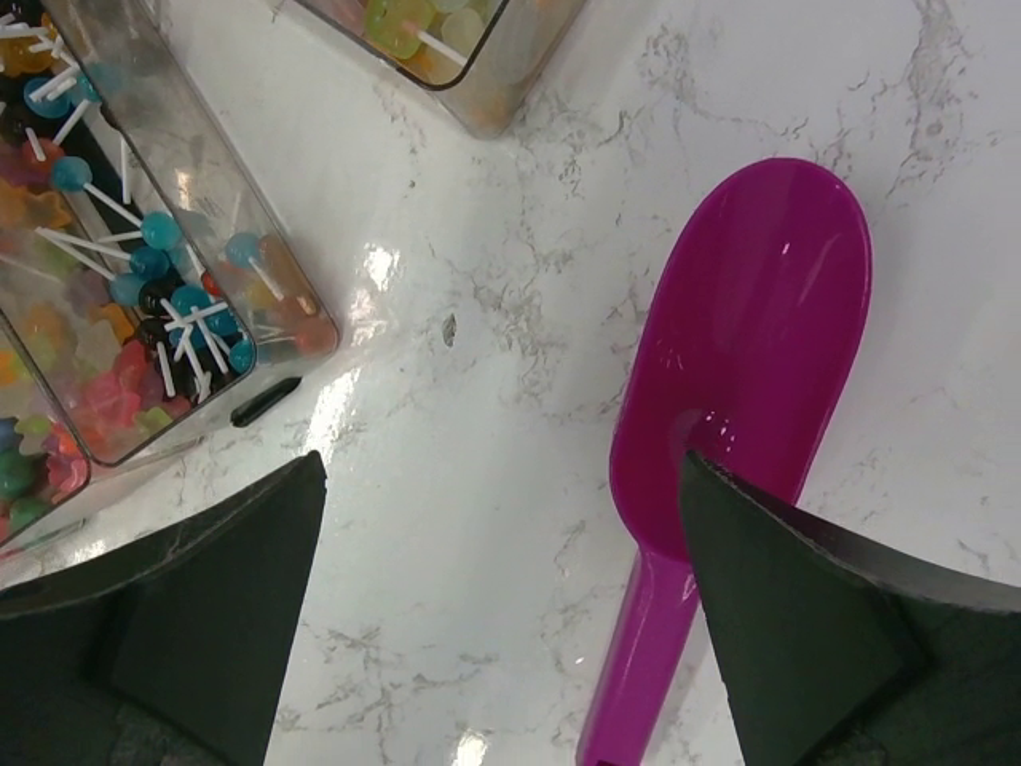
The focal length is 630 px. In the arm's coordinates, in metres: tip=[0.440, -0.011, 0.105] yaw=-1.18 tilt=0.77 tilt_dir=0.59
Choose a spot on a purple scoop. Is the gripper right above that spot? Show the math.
Purple scoop: pixel (760, 304)
Spot straight below the gripper: (547, 410)
Gap right in the picture ≈ 0.067 m
Gap up in the picture ≈ 0.039 m
Picture right, in the arm's axes = (cos(yaw), sin(yaw)) = (cos(-1.18), sin(-1.18)) = (0.381, -0.925)
Picture up, in the arm's axes = (-sin(yaw), cos(yaw)) = (0.925, 0.381)
Move = gap right × picture right + gap up × picture up = 0.067 × (0.381, -0.925) + 0.039 × (0.925, 0.381) = (0.062, -0.047) m
Target = tip + move = (0.440, -0.011) + (0.062, -0.047) = (0.502, -0.058) m
Length of the move = √(0.062² + (-0.047)²) = 0.078 m
Lined up (within 0.02 m)? 0.078 ≥ 0.02, so no
